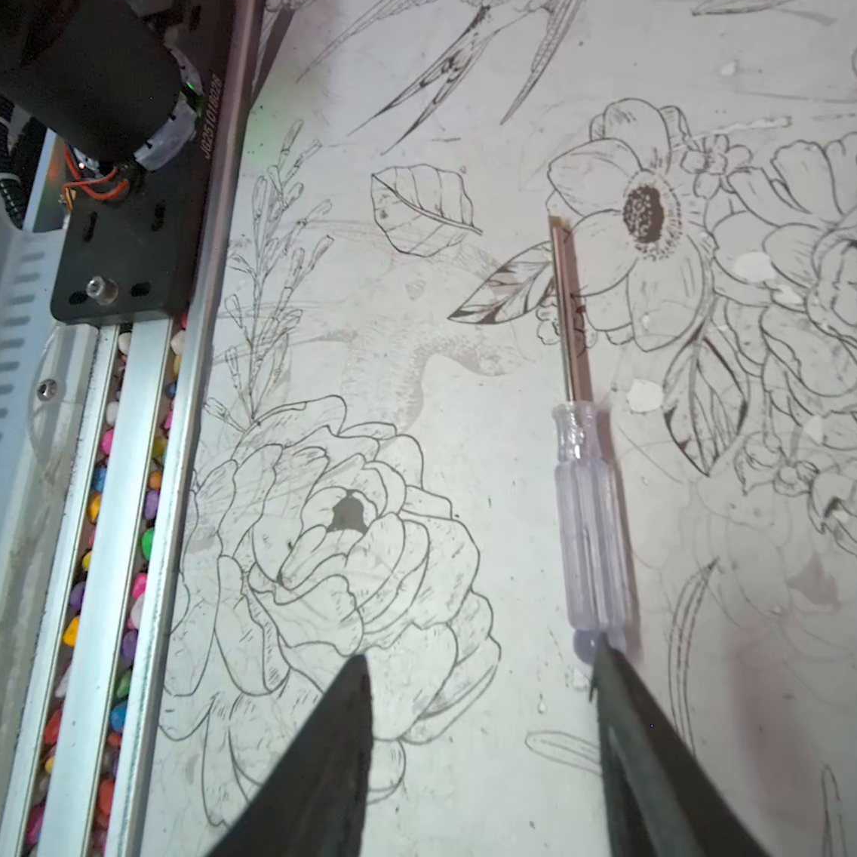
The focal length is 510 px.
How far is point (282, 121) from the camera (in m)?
0.250
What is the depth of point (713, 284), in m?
0.180
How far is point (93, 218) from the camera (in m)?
0.248
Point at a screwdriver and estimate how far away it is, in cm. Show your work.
Position in the image: (591, 522)
Edges: (562, 222), (601, 634)
Span in the image = √((601 − 562)² + (634 − 222)²) = 414 px
Real span ≈ 13.9 cm
Depth = focal length × real span ÷ span in the image = 510 × 13.9 ÷ 414 = 17.1 cm
